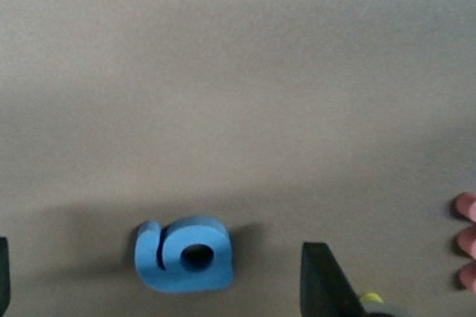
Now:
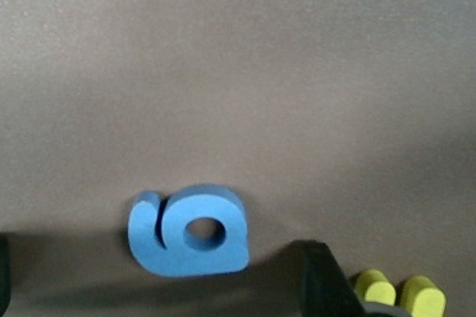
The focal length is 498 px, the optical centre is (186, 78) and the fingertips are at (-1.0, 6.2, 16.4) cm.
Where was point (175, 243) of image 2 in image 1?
[172, 265]
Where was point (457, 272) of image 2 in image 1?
[400, 291]
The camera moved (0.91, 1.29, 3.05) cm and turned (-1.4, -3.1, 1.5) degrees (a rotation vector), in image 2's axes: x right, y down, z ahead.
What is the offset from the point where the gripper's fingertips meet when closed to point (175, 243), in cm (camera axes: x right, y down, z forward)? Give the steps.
Same point in image 1: (172, 265)
Lens distortion: small
With the camera's turn undone = (172, 265) rotated by (1.4, 3.1, -1.5) degrees = (204, 251)
Shift in x = 204 - 175 = 29 px
Pixels from centre = 204 - 186 = 18 px
Depth = (focal length * move right - pixels from centre * move ahead) / shift = (498 * 0.91 - 18 * 3.05) / 29 = (453.18 - 54.9) / 29 = 398.28 / 29 = 13.7 cm
Right of the camera = (x - centre x) * depth / focal length = (175 - 186) * 13.7 / 498 = -0.3 cm
Down from the camera = (y - centre y) * depth / focal length = (243 - 78) * 13.7 / 498 = 4.5 cm
Offset = (right, down, depth) - fingertips = (-0.3, 4.5, 13.7) - (-1.0, 6.2, 16.4) = (0.7, -1.7, -2.7) cm
Between the fingers? no
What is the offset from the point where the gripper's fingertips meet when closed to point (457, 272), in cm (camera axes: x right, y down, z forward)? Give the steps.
Same point in image 1: (400, 291)
Lens distortion: small
With the camera's turn undone = (400, 291) rotated by (1.4, 3.1, -1.5) degrees = (436, 276)
Shift in x = 436 - 457 = -21 px
Pixels from centre = 436 - 186 = 250 px
Depth = (focal length * move right - pixels from centre * move ahead) / shift = (498 * 0.91 - 250 * 3.05) / (-21) = (453.18 - 762.5) / (-21) = -309.32 / (-21) = 14.7 cm
Right of the camera = (x - centre x) * depth / focal length = (457 - 186) * 14.7 / 498 = 8.0 cm
Down from the camera = (y - centre y) * depth / focal length = (272 - 78) * 14.7 / 498 = 5.7 cm
Offset = (right, down, depth) - fingertips = (8.0, 5.7, 14.7) - (-1.0, 6.2, 16.4) = (9.0, -0.5, -1.7) cm
Between the fingers? no
